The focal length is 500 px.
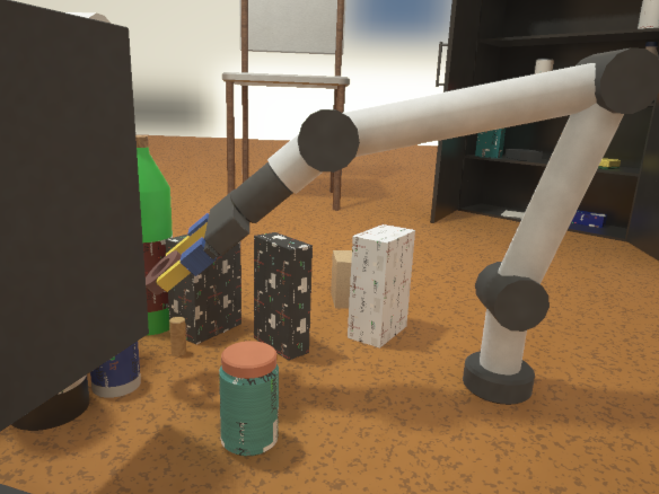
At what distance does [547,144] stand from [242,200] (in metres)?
1.538

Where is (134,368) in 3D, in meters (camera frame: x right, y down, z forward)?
(-0.253, 0.157, 0.645)

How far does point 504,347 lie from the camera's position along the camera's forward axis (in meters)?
0.652

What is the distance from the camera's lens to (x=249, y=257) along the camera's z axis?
1.227 meters

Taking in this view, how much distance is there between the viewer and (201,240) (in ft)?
1.904

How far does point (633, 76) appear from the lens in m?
0.553

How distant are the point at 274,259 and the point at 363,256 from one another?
0.140 meters

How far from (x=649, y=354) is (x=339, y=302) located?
51.7 centimetres

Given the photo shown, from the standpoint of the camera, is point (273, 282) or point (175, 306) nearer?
point (273, 282)

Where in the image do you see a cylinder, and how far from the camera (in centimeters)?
[177,336], 73.0 centimeters

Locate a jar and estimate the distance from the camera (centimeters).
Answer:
(248,398), 51.2 centimeters

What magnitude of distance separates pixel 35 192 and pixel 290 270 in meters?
0.363

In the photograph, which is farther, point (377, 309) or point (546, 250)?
point (377, 309)

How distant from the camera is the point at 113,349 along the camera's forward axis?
51.2cm

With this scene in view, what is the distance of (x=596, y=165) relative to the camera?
1.952 ft

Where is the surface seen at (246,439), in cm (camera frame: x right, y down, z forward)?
(-8.8, 20.3, 52.5)

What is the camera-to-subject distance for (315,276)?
111.0 cm

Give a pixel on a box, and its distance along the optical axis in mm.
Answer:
(379, 283), 769 mm

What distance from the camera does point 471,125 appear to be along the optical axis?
1.888 ft

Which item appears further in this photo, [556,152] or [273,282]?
[273,282]
